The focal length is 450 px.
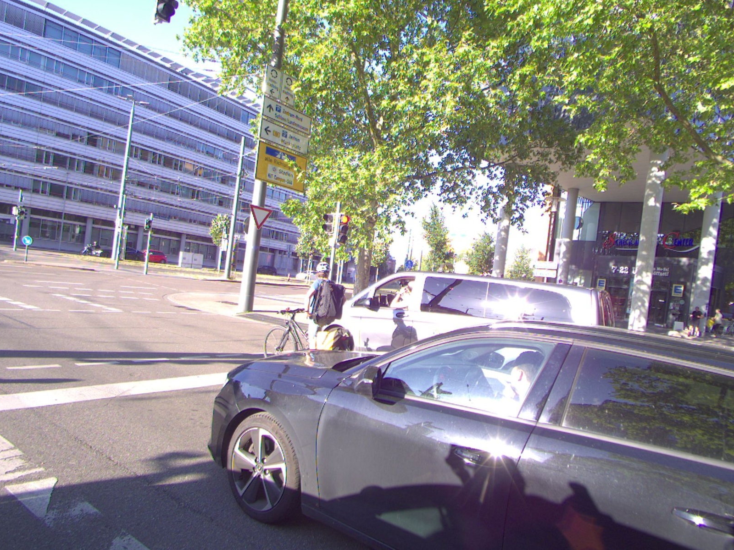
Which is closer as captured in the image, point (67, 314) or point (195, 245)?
point (67, 314)

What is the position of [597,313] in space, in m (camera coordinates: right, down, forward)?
(3.11, 0.49, 5.90)

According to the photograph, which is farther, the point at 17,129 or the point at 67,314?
the point at 17,129

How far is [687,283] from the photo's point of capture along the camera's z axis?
30387 mm

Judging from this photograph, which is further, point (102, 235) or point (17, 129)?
point (102, 235)

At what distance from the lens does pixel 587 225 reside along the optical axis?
38904mm

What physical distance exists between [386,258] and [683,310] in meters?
29.7

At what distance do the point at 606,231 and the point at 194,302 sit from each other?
114 ft

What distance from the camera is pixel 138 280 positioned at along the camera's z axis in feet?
78.2

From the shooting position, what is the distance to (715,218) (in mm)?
25977

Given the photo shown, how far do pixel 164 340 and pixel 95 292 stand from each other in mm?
9345

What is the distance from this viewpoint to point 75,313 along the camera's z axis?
10.5 metres

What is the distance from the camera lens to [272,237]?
78.8m

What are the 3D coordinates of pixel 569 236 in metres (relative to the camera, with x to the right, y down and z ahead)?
(15.67, -2.89, 34.15)

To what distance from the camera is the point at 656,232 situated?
22005mm

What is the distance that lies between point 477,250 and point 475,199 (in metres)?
27.7

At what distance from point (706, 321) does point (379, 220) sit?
2242 centimetres

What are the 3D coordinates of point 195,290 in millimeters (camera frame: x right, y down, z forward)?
(-8318, 750, 22588)

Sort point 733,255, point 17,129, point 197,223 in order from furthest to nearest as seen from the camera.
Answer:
point 197,223
point 17,129
point 733,255

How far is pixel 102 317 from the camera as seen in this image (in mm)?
10374

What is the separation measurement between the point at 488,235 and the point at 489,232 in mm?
618

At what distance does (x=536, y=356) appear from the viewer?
2254mm

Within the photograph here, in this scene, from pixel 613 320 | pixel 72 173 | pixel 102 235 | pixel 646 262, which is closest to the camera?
pixel 613 320
